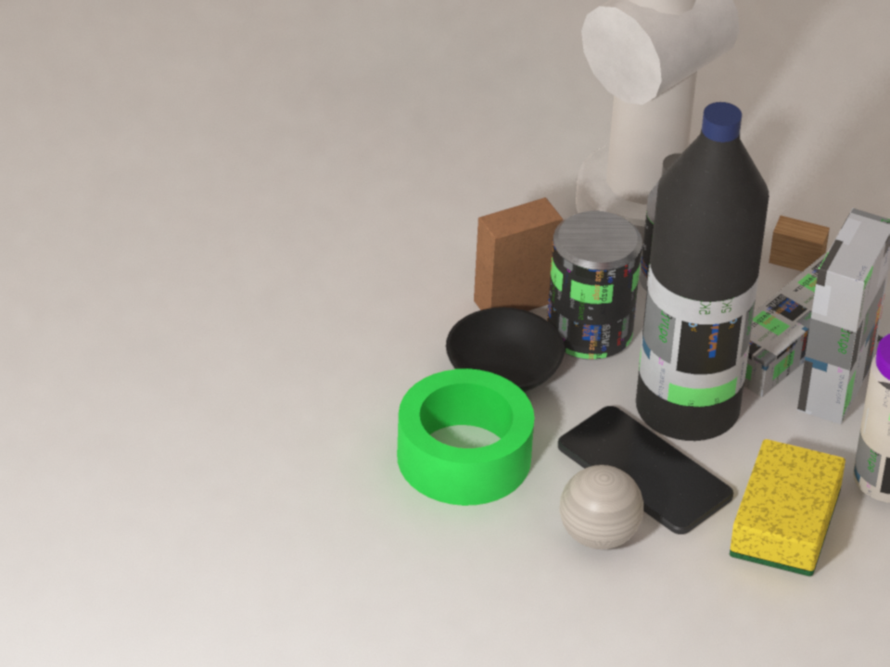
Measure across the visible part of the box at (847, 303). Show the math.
Actual size ≈ 17.9 cm
Endpoints: (828, 419), (863, 211)
Size in pixels = √((863 - 828)² + (419 - 211)²) = 211 px
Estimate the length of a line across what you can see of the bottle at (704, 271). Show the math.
Actual size ≈ 8.6 cm
Endpoints: (650, 264), (757, 278)
Size in pixels = √((757 - 650)² + (278 - 264)²) = 108 px
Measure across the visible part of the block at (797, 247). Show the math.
Actual size ≈ 4.3 cm
Endpoints: (792, 269), (804, 222)
Size in pixels = √((804 - 792)² + (269 - 222)²) = 49 px
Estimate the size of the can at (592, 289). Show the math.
Actual size ≈ 12.5 cm
Endpoints: (586, 358), (600, 212)
Size in pixels = √((600 - 586)² + (358 - 212)²) = 147 px
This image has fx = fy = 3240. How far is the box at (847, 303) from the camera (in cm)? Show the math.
Depth = focal length × actual size / size in pixels = 3240 × 17.9 / 211 = 274.9 cm
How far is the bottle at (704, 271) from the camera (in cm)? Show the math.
Depth = focal length × actual size / size in pixels = 3240 × 8.6 / 108 = 258.0 cm
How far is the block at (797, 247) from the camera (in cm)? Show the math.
Depth = focal length × actual size / size in pixels = 3240 × 4.3 / 49 = 284.3 cm
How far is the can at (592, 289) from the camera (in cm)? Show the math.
Depth = focal length × actual size / size in pixels = 3240 × 12.5 / 147 = 275.5 cm
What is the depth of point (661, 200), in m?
2.54
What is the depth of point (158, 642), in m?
2.49
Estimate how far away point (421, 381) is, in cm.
264.5
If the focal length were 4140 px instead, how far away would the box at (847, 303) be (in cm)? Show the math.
Depth = focal length × actual size / size in pixels = 4140 × 17.9 / 211 = 351.2 cm
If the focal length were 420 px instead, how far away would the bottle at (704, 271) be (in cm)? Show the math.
Depth = focal length × actual size / size in pixels = 420 × 8.6 / 108 = 33.4 cm
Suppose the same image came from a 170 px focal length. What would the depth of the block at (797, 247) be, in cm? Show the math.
Depth = focal length × actual size / size in pixels = 170 × 4.3 / 49 = 14.9 cm
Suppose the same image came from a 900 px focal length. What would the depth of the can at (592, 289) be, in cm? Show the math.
Depth = focal length × actual size / size in pixels = 900 × 12.5 / 147 = 76.5 cm
